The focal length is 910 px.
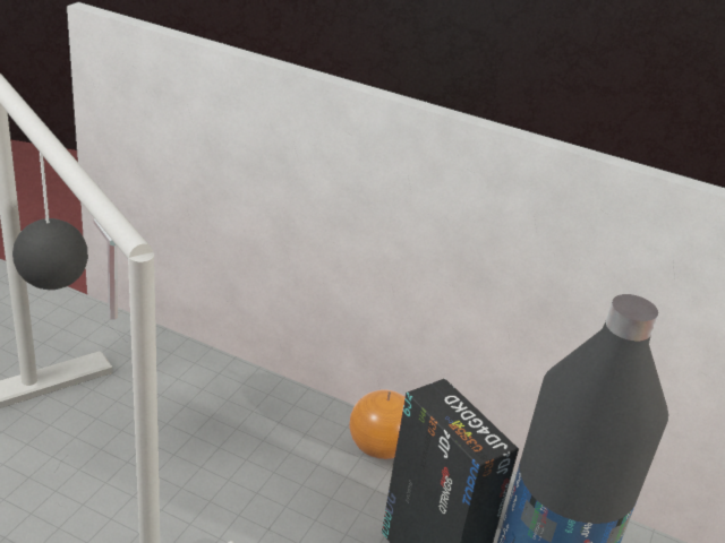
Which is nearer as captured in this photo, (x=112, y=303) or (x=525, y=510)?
(x=112, y=303)

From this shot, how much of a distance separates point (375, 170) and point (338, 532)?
1.335 ft

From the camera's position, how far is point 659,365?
978 mm

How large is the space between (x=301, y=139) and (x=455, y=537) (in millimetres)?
513

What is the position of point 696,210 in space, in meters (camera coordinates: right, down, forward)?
(0.322, -0.058, 0.882)

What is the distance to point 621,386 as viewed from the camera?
1.955ft

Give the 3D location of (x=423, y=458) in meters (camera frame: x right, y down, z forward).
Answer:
(0.048, 0.148, 0.724)

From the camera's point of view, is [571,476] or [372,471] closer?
[571,476]

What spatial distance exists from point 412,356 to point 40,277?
533 millimetres

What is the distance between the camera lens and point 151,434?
624 millimetres

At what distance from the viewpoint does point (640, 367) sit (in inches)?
23.49

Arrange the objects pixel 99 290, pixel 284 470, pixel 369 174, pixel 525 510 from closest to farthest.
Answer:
1. pixel 525 510
2. pixel 284 470
3. pixel 369 174
4. pixel 99 290

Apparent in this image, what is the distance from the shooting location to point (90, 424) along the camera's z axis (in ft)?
2.914

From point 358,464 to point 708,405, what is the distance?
0.386 m

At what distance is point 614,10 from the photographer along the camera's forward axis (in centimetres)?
278.8

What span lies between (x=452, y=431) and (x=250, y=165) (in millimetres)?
520

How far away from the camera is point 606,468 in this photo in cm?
61.2

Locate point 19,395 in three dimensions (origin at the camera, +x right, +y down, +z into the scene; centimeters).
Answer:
(-33.6, 12.2, 89.7)

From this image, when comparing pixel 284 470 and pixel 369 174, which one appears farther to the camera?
pixel 369 174

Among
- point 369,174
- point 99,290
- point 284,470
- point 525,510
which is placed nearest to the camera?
point 525,510

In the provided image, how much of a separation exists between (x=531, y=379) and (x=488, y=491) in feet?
1.265

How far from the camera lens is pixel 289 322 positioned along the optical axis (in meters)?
1.191

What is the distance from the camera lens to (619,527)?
2.150ft
